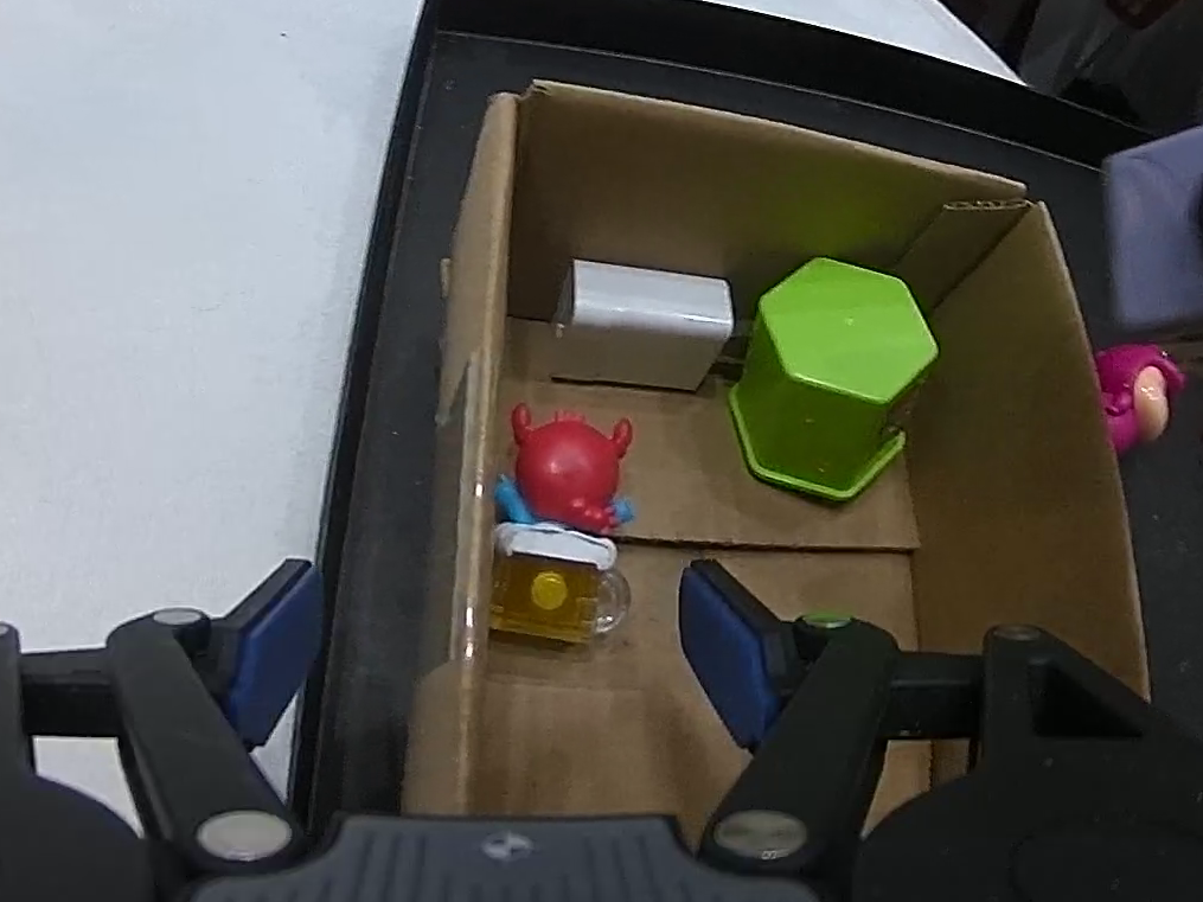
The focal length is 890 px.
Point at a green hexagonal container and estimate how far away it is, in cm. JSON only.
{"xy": [842, 376], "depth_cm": 21.8}
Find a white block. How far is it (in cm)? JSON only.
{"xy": [651, 326], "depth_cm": 24.2}
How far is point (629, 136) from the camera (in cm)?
21.1
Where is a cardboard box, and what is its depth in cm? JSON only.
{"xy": [1094, 455], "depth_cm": 18.1}
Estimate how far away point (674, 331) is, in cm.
24.3
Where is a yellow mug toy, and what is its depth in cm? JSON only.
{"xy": [552, 590], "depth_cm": 21.5}
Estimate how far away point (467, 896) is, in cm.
5.4
